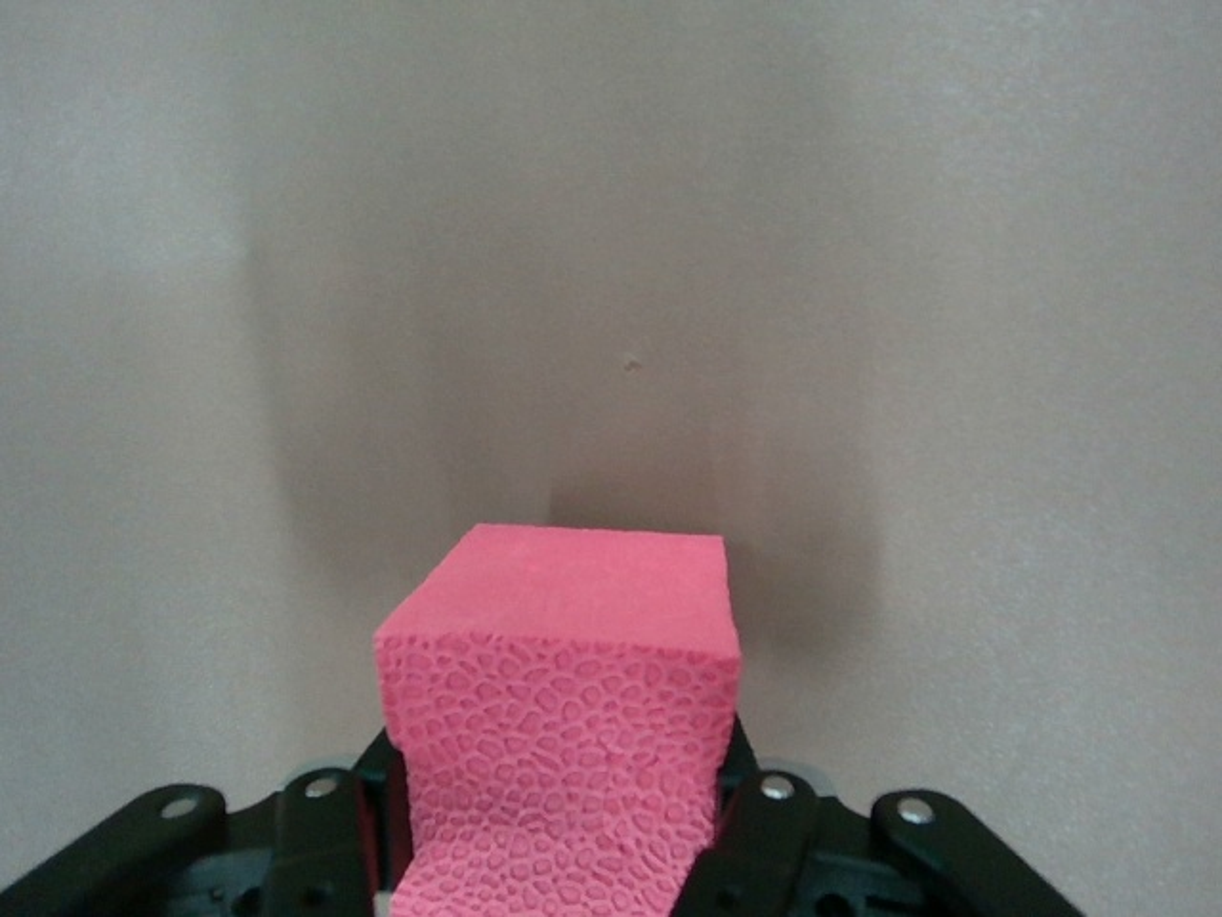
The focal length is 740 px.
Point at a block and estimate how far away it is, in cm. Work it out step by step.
Pixel: (558, 667)
Edge pixels: (386, 721), (732, 721)
Size in the image = 732 - 386 = 346 px
True size: about 5.8 cm
Depth = focal length * true size / size in the image = 740 * 5.8 / 346 = 12.4 cm
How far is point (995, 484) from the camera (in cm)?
15.7
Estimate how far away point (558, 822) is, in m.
0.125
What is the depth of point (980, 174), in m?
0.151
